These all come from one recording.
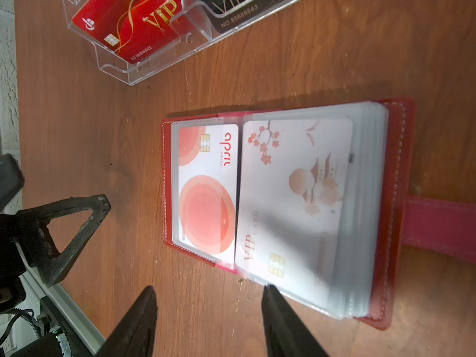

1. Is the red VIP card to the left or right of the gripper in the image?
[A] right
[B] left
[B] left
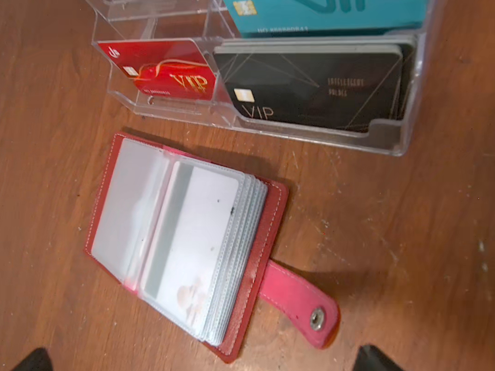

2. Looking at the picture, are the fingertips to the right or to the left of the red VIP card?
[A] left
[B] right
[B] right
